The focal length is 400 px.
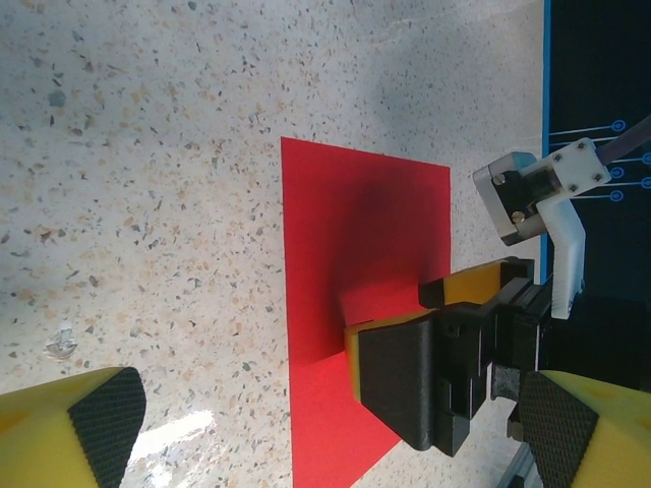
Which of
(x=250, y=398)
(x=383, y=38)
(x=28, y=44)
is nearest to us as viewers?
(x=28, y=44)

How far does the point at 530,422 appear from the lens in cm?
8.8

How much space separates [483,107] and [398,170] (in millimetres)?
191

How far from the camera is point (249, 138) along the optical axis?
168 millimetres

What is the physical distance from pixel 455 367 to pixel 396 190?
0.13 m

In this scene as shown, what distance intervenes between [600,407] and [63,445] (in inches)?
3.69

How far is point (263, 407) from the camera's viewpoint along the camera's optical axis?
0.18 m

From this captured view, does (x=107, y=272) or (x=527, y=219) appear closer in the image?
(x=107, y=272)

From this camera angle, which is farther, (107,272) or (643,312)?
(643,312)

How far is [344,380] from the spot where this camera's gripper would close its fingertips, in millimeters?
139

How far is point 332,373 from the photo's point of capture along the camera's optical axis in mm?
215

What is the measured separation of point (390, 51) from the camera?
25.4 centimetres

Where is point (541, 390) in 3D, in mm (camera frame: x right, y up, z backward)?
(46, -32, -84)

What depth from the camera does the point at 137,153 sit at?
0.13 metres

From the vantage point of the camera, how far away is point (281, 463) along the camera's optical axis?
0.615ft

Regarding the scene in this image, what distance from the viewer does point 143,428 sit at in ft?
0.44

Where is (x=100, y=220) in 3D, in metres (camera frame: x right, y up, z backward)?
(-0.070, 0.007, -0.123)

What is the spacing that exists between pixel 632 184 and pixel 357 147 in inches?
23.67

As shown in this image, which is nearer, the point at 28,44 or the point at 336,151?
the point at 28,44

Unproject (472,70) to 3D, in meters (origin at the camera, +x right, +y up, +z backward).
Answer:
(0.138, 0.162, -0.369)

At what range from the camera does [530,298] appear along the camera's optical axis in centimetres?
17.7

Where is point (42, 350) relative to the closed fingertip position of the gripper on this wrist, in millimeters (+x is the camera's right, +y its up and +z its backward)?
(-82, 4, -19)

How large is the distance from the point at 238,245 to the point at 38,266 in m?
0.07

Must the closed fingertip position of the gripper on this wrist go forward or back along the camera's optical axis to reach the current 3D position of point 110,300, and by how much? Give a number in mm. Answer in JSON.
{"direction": "forward", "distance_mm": 33}

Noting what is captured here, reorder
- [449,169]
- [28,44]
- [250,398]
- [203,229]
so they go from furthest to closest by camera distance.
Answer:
[449,169] → [250,398] → [203,229] → [28,44]

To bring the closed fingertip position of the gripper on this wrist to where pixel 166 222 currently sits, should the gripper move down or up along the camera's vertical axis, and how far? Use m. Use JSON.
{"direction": "up", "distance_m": 0.042}

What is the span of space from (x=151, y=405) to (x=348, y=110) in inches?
6.76
